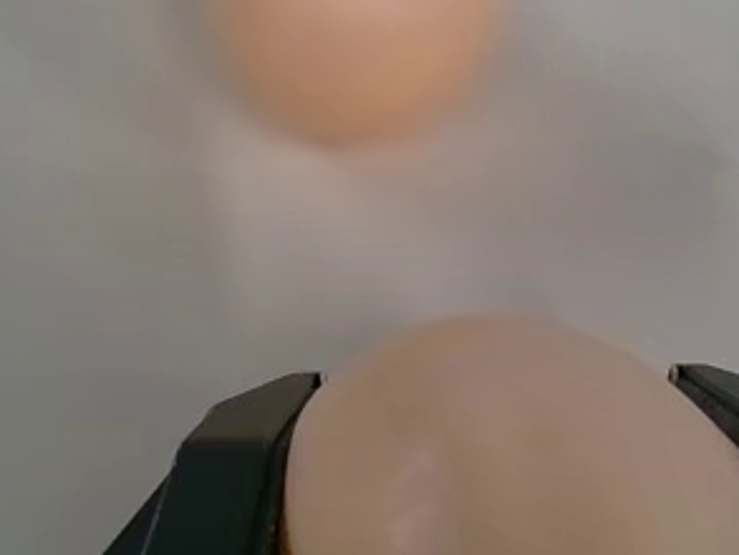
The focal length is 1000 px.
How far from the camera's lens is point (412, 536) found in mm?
66

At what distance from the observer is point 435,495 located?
0.07 meters

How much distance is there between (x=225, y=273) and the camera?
138mm

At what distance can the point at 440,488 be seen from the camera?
6.7 cm

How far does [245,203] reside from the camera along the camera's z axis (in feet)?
0.48

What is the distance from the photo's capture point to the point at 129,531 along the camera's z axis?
69 millimetres

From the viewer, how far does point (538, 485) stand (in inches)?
2.61

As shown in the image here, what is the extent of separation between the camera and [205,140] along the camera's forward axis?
0.15m

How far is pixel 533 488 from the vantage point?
0.07 meters
